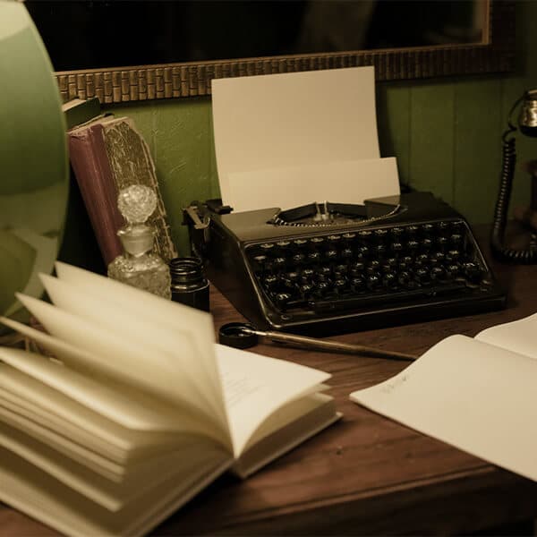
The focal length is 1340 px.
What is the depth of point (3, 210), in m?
1.226
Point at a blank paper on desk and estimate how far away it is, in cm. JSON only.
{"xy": [293, 124], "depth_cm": 173.4}
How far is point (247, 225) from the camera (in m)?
1.579
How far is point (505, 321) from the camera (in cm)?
152.2
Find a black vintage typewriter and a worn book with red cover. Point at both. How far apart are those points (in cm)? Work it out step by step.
Black vintage typewriter: pixel (344, 262), depth ≈ 155.2 cm
Worn book with red cover: pixel (109, 174), depth ≈ 155.9 cm
Difference in the image plane ≈ 29.2 cm
Depth difference = 155.9 - 155.2 = 0.7 cm
Straight-line distance = √(difference in the image plane² + depth difference²) = √(29.2² + 0.7²) = 29.2 cm
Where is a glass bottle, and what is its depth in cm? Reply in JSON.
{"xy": [140, 244], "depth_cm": 143.8}
